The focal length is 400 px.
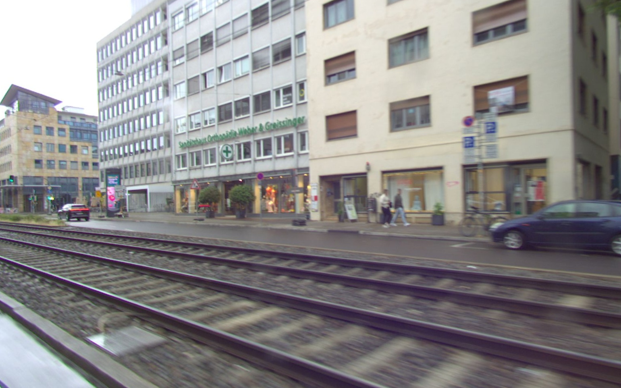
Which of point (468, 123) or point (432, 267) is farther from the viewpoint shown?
point (468, 123)

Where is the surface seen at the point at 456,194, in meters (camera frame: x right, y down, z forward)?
(6.78, 0.02, 18.39)

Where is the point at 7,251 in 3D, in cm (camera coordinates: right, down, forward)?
(-1098, 204, 1496)

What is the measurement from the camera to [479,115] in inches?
567

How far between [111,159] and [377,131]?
5752cm

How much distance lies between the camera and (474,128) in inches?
567

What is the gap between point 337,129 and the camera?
23313 mm

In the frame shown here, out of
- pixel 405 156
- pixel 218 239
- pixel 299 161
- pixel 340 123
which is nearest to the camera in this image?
pixel 218 239

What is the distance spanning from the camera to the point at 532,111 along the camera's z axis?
16202mm

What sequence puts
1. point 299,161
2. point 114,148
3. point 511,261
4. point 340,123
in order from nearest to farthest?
point 511,261
point 340,123
point 299,161
point 114,148

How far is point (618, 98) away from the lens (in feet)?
96.9

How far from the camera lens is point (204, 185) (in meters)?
34.4

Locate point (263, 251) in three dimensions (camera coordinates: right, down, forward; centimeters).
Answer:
(-138, 164, 1189)

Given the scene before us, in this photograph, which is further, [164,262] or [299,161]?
[299,161]

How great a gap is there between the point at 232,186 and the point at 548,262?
91.2 feet

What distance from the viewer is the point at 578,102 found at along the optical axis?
1637 centimetres

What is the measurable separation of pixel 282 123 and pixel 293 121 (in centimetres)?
114

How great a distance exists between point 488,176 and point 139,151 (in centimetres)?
5201

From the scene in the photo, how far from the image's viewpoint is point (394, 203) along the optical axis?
19.0 m

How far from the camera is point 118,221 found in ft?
125

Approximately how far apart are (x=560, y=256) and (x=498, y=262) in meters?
2.69

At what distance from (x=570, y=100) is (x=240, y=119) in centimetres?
2292

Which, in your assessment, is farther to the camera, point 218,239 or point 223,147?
point 223,147
